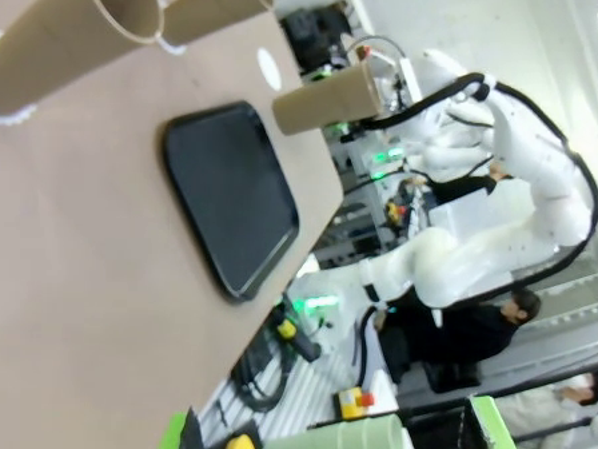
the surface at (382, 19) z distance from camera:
4753 mm.
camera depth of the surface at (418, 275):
1073 mm.
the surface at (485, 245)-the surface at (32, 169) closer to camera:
The surface at (32, 169).
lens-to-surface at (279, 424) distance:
930 mm.
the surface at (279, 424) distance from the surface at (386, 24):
4670 mm.
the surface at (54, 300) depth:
369 mm.
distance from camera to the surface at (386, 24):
4760 mm.
